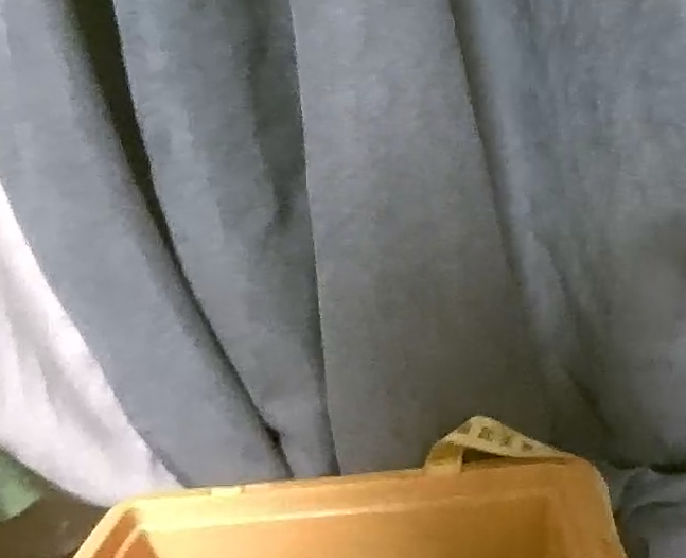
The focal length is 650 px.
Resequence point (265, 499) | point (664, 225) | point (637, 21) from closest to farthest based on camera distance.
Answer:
point (637, 21), point (664, 225), point (265, 499)

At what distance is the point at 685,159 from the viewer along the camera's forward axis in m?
0.27

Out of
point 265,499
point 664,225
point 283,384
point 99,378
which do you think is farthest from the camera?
point 99,378

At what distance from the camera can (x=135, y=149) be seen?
0.39 m

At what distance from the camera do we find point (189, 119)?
35.9 centimetres

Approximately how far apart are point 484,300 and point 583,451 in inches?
6.94

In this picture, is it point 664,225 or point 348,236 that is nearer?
point 664,225

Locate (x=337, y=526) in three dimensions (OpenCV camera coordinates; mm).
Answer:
(-5, 144, 362)

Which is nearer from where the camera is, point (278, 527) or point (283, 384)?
point (278, 527)

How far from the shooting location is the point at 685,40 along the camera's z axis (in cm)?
25.5

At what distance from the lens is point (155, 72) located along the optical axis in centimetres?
35.0

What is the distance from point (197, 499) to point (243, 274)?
0.456 ft

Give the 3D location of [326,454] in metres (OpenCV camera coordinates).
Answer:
(-0.012, 0.115, 0.418)

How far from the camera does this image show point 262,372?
1.332 ft

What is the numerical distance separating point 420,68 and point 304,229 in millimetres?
125

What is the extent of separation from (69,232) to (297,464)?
8.38 inches

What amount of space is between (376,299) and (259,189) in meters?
0.10

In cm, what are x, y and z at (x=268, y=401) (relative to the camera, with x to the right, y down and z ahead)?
(-4.8, 7.8, 41.3)

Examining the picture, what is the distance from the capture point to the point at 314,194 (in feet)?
1.14

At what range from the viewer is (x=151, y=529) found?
0.38 metres

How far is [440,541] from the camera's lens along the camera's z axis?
356 mm

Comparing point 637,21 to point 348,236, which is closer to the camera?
point 637,21

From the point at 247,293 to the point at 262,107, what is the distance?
111mm
